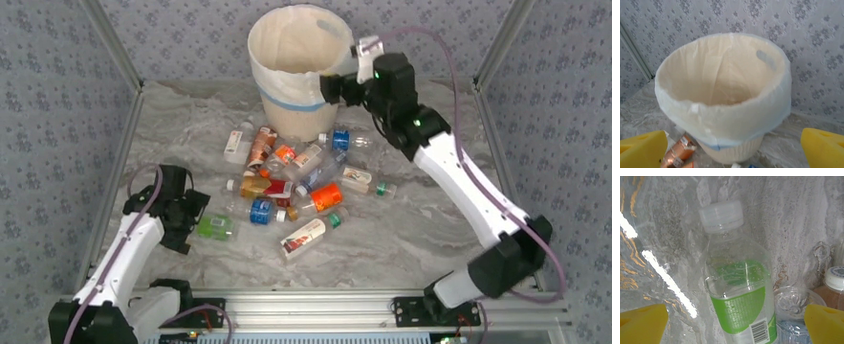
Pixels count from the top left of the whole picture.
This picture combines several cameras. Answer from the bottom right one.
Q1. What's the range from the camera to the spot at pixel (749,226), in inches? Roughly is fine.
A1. Approximately 6 inches.

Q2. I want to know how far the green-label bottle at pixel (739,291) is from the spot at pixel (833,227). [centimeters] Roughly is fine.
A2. 16 centimeters or so.

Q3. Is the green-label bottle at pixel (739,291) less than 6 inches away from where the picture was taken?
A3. Yes.

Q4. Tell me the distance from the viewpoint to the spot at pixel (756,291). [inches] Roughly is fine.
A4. It's about 4 inches away.

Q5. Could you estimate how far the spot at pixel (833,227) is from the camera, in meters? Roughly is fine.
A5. Roughly 0.18 meters.

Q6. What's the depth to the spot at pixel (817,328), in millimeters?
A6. Somewhere near 80 millimeters.

